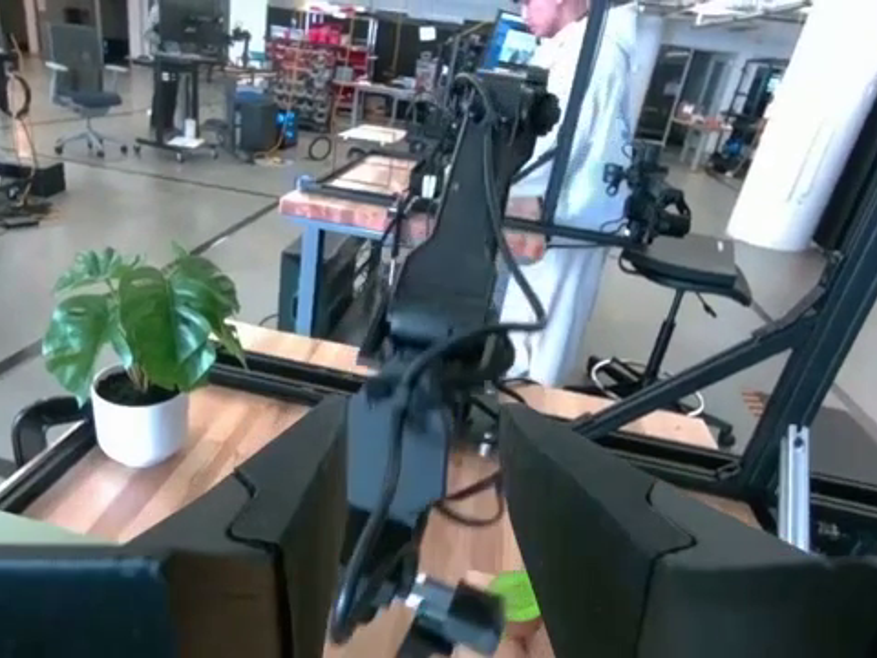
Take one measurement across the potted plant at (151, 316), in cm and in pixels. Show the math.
Actual span ~ 17.5 cm
Endpoints: (92, 402), (194, 257)
Span in pixels = sqrt((194 - 92)**2 + (402 - 257)**2) = 177 px
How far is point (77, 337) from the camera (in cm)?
50.4
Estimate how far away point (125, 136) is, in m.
5.566
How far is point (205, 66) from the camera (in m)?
5.432
